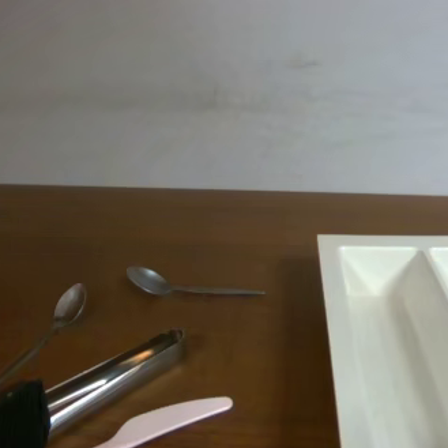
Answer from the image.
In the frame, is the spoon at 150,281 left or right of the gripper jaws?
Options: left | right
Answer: left
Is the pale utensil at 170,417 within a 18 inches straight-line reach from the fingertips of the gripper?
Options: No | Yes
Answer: Yes
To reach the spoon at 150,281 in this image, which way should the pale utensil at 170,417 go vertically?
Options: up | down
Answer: up
